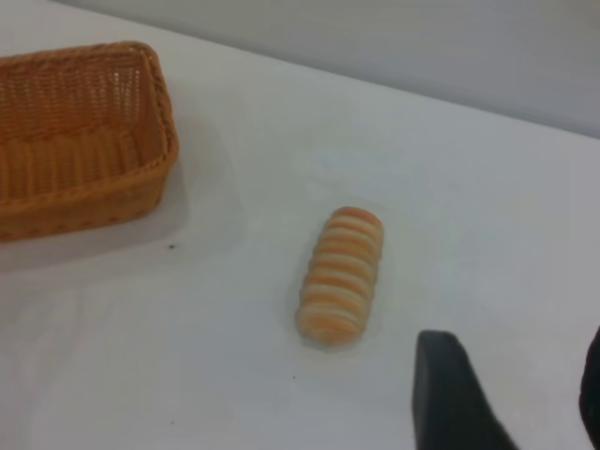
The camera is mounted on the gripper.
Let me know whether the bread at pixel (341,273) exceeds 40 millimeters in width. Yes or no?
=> Yes.
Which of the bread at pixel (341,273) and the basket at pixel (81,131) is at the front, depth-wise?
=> The bread.
